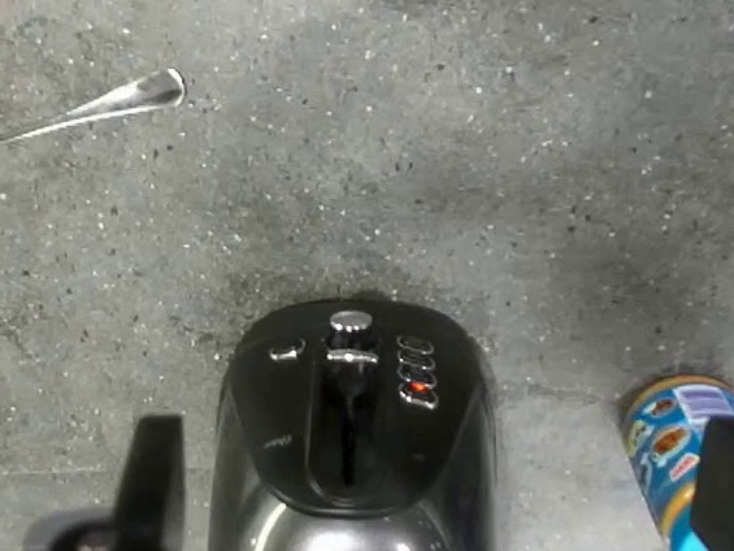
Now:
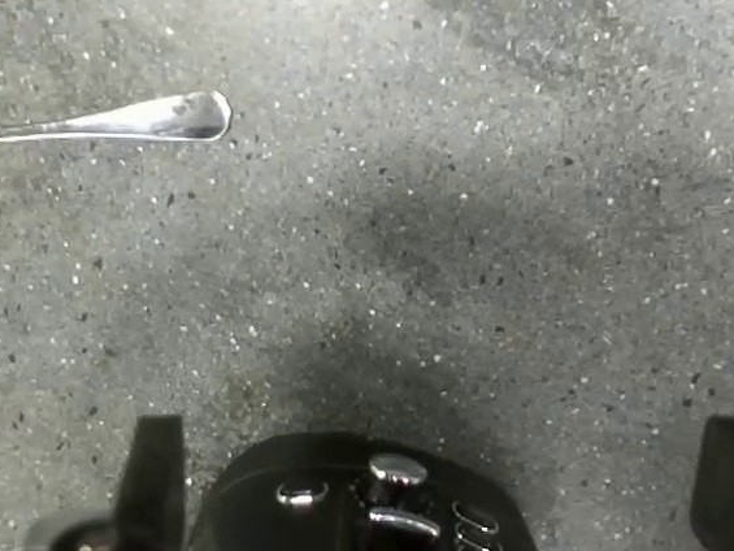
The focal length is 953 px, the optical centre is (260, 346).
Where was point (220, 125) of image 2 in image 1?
[178, 92]
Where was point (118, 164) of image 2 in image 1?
[112, 135]
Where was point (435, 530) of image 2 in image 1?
[376, 359]
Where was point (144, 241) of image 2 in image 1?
[143, 187]
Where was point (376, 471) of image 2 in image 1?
[335, 325]
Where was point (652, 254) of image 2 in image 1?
[519, 123]
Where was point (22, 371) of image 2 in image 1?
[78, 299]
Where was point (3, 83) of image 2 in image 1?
[16, 93]
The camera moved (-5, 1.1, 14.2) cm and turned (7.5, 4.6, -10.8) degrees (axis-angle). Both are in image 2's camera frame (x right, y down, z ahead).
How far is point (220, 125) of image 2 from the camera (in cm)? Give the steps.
Same point in image 1: (178, 92)
Lens distortion: small
With the camera's turn undone = (178, 92) rotated by (-7.5, -4.6, 10.8) degrees = (141, 202)
Disparity in x = 141 - 220 = -79 px
Pixels from centre = 141 - 260 = -119 px
Depth = (focal length * move right - pixels from centre * move ahead) / disparity = (953 * (-5) - (-119) * 14.2) / (-79) = (-4765 - (-1689.8)) / (-79) = -3075.2 / (-79) = 38.9 cm
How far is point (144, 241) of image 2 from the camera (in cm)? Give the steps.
Same point in image 1: (143, 187)
Lens distortion: small
With the camera's turn undone = (143, 187) rotated by (-7.5, -4.6, 10.8) degrees = (87, 285)
Disparity in x = 87 - 144 = -57 px
Pixels from centre = 87 - 260 = -173 px
Depth = (focal length * move right - pixels from centre * move ahead) / disparity = (953 * (-5) - (-173) * 14.2) / (-57) = (-4765 - (-2456.6)) / (-57) = -2308.4 / (-57) = 40.5 cm
